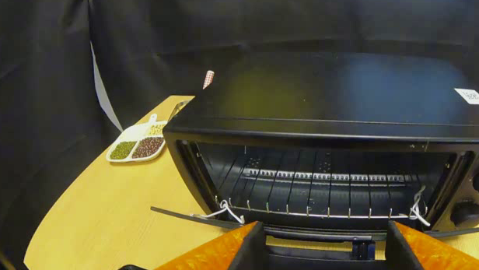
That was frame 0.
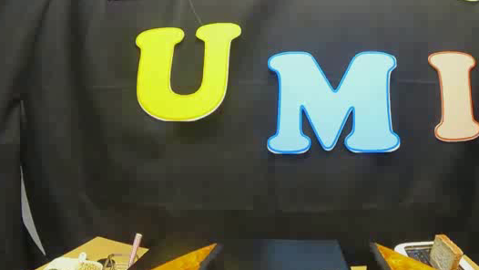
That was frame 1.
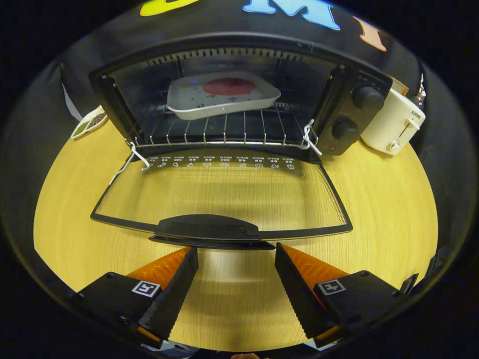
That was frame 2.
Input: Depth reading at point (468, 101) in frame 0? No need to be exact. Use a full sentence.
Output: From where the picture was taken, point (468, 101) in frame 0 is about 16 centimetres away.
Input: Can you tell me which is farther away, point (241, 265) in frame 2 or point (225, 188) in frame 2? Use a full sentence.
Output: Of point (241, 265) in frame 2 and point (225, 188) in frame 2, the one sitting further away is point (225, 188) in frame 2.
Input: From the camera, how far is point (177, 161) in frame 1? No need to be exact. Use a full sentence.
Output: Point (177, 161) in frame 1 appears at a camera distance of 77 centimetres.
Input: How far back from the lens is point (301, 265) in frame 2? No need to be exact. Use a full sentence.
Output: The depth of point (301, 265) in frame 2 is 10 centimetres.
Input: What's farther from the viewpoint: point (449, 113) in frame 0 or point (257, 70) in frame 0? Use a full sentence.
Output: Seen from the camera, of point (449, 113) in frame 0 and point (257, 70) in frame 0 the further one is point (257, 70) in frame 0.
